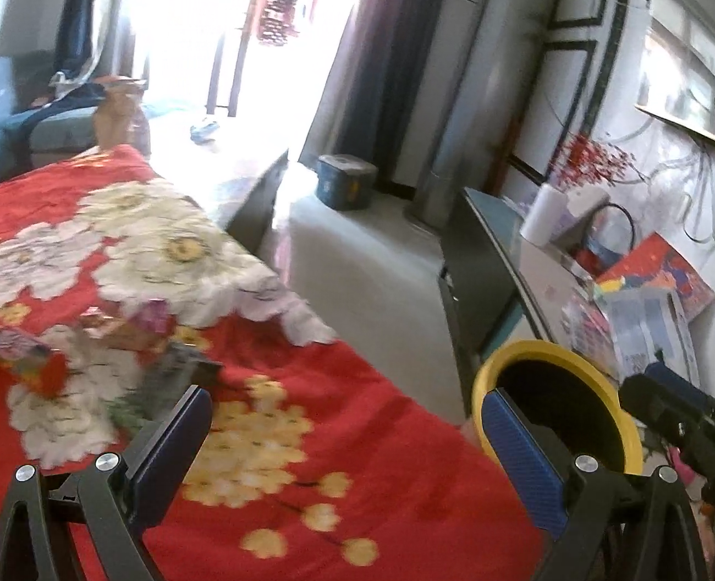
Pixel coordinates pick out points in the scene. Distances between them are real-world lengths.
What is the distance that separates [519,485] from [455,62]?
212.7 cm

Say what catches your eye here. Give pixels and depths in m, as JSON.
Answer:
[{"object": "trash", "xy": [126, 333], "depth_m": 0.180}, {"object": "blanket", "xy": [295, 515], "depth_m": 0.143}]

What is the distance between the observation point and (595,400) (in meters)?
0.387

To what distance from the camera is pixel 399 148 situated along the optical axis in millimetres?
1961

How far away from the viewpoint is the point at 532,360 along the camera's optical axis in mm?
415

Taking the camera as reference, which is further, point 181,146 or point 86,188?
point 181,146

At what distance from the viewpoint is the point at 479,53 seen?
1342 mm

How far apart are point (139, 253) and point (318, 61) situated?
8.838 ft

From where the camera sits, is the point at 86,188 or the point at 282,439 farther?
the point at 86,188

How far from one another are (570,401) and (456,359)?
697mm

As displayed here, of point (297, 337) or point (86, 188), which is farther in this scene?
point (86, 188)

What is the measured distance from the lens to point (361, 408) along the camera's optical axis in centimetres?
20.8

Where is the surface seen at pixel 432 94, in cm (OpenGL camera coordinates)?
(45.0, 116.5, -174.1)

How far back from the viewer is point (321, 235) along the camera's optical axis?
1.567 meters

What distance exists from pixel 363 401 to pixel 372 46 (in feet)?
6.386

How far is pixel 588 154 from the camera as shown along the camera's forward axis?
32.40 inches

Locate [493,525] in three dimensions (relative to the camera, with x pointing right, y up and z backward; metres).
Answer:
(0.082, -0.138, -0.153)

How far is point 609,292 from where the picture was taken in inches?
24.52
